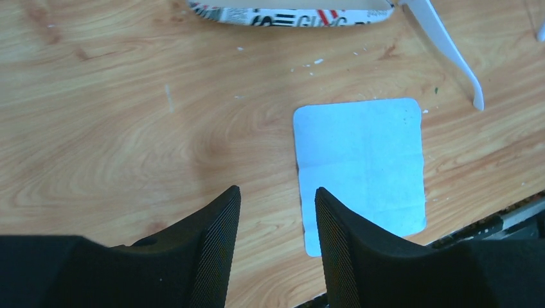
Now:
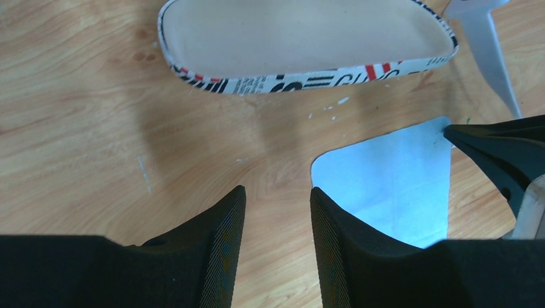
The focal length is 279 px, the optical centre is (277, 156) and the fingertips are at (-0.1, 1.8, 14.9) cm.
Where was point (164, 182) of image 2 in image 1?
[182, 106]
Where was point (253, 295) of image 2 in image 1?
[247, 217]
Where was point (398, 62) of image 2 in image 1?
[342, 10]
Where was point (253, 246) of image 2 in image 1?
[249, 170]
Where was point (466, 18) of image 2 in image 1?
[410, 0]
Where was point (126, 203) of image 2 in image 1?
[154, 118]
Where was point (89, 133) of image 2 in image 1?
[137, 64]
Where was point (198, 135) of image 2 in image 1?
[209, 75]
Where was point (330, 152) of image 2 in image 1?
[309, 106]
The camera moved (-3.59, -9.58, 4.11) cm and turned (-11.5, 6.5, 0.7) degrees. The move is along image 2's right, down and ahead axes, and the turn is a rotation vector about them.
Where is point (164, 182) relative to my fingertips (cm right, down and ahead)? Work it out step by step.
Same point in image 1: (182, 106)
Lens distortion: small
With the camera's turn undone = (182, 106) rotated by (11.5, -6.5, -0.7) degrees = (137, 43)
Parallax in y = 43 − 182 = -139 px
Pixels from centre = 43 − 156 = -113 px
Depth = (focal length × move down − pixels from centre × move ahead) / parallax = (279 × (-9.58) − (-113) × 4.11) / (-139) = (-2672.82 − (-464.43)) / (-139) = -2208.39 / (-139) = 15.9 cm
Right of the camera = (x − centre x) × depth / focal length = (164 − 277) × 15.9 / 279 = -6.4 cm
Down from the camera = (y − centre y) × depth / focal length = (182 − 156) × 15.9 / 279 = 1.5 cm
From the fingertips = (right, down, depth) − fingertips = (-6.4, 1.5, 15.9) − (-0.1, 1.8, 14.9) = (-6.3, -0.3, 1.0) cm
Between the fingers? no
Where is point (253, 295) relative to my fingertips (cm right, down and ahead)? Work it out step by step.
Same point in image 1: (247, 217)
Lens distortion: small
With the camera's turn undone = (247, 217) rotated by (11.5, -6.5, -0.7) degrees = (216, 161)
Parallax in y = 161 − 295 = -134 px
Pixels from centre = 161 − 156 = 5 px
Depth = (focal length × move down − pixels from centre × move ahead) / parallax = (279 × (-9.58) − 5 × 4.11) / (-134) = (-2672.82 − 20.55) / (-134) = -2693.37 / (-134) = 20.1 cm
Right of the camera = (x − centre x) × depth / focal length = (253 − 277) × 20.1 / 279 = -1.7 cm
Down from the camera = (y − centre y) × depth / focal length = (295 − 156) × 20.1 / 279 = 10.0 cm
From the fingertips = (right, down, depth) − fingertips = (-1.7, 10.0, 20.1) − (-0.1, 1.8, 14.9) = (-1.6, 8.2, 5.2) cm
Between the fingers? no
